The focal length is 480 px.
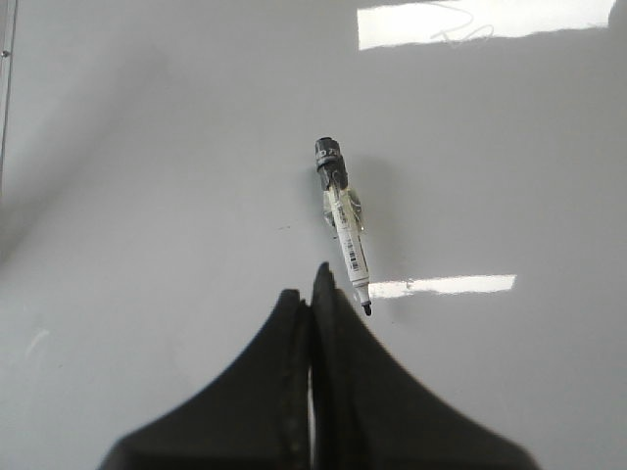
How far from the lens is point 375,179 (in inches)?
15.29

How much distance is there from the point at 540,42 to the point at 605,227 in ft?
0.543

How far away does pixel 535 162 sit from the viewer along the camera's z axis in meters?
0.387

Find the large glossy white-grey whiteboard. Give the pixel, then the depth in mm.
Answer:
[148,197], 391 mm

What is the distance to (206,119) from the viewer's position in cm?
40.7

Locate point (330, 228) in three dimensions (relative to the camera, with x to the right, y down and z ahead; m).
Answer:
(0.013, 0.012, 0.378)

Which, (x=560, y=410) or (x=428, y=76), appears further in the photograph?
(x=428, y=76)

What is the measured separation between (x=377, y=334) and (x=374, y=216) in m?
0.090

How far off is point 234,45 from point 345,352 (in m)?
0.390

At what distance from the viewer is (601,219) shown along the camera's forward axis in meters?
0.373

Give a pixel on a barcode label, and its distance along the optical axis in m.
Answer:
(352, 253), 0.348 m

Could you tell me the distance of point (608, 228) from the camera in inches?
14.61

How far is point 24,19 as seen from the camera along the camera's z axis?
1.443 feet

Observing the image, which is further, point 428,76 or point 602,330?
point 428,76

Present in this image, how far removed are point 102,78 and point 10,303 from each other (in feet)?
0.652

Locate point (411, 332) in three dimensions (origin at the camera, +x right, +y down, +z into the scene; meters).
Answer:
(0.072, 0.089, 0.357)

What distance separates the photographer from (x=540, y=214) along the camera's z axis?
0.376 metres

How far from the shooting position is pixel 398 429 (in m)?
0.060

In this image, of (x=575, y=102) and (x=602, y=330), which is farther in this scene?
(x=575, y=102)
